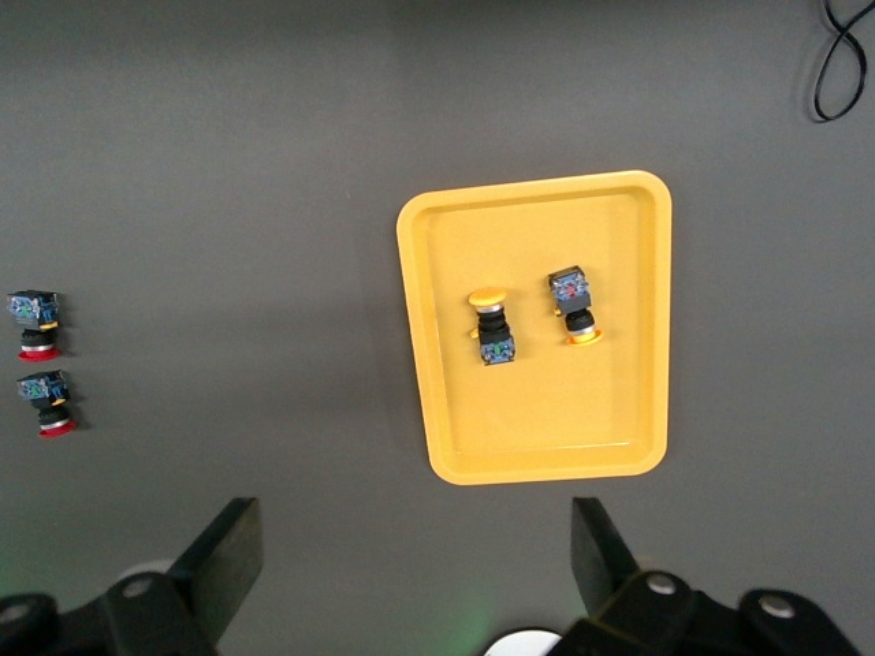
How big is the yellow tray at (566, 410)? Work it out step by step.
True size ≈ 26.5 cm
Edges: (413, 345), (669, 318)
Size in pixels = √((669 − 413)² + (345 − 318)²) = 257 px
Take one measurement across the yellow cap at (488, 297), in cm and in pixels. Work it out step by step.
True size ≈ 3.7 cm
Edges: (469, 297), (505, 297)
Size in pixels = 505 − 469 = 36 px
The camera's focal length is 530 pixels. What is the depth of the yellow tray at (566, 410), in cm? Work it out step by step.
Distance from the camera = focal length × true size ÷ size in pixels = 530 × 26.5 ÷ 257 = 54.6 cm
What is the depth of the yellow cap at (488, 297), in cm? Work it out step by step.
Distance from the camera = focal length × true size ÷ size in pixels = 530 × 3.7 ÷ 36 = 54.5 cm
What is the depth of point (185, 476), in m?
0.68
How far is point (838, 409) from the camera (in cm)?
58.3
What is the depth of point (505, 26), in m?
0.49
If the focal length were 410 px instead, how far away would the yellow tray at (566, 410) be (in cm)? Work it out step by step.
Distance from the camera = focal length × true size ÷ size in pixels = 410 × 26.5 ÷ 257 = 42.3 cm
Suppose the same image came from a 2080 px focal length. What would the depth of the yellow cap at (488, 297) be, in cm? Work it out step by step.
Distance from the camera = focal length × true size ÷ size in pixels = 2080 × 3.7 ÷ 36 = 213.8 cm
